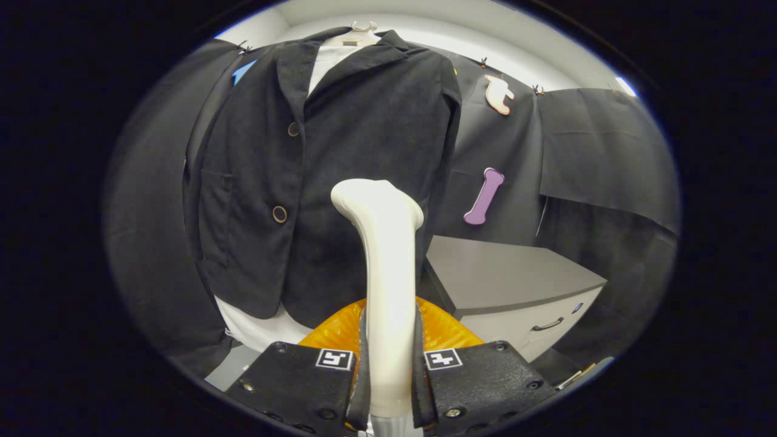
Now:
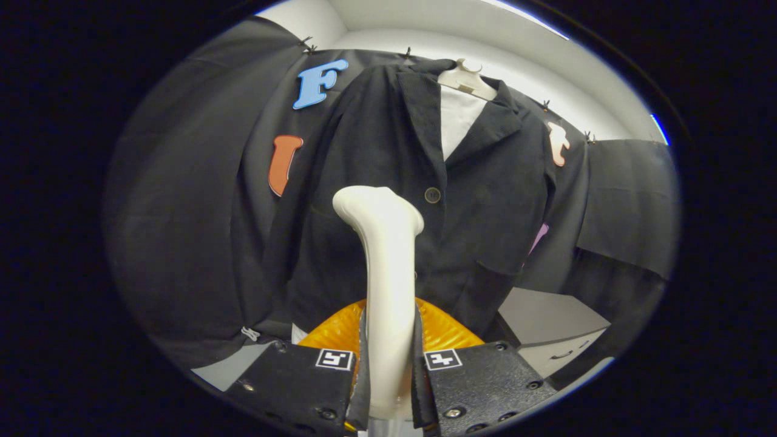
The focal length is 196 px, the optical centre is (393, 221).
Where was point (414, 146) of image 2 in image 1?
[279, 96]
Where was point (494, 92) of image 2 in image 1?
[378, 39]
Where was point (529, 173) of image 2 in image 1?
[416, 94]
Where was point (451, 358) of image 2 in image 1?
on the gripper
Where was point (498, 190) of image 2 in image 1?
[370, 113]
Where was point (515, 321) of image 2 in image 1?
[450, 276]
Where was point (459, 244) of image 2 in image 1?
[328, 173]
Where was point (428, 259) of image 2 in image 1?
[294, 194]
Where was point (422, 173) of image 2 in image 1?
[282, 115]
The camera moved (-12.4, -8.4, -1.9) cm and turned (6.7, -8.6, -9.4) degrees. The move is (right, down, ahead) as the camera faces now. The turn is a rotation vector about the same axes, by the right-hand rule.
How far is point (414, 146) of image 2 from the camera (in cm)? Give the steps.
In image 1: (279, 96)
Lens distortion: too large to triangulate
Depth ≈ 23.8 cm
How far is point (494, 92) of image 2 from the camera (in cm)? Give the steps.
In image 1: (378, 39)
Lens distortion: too large to triangulate
Depth ≈ 25.5 cm
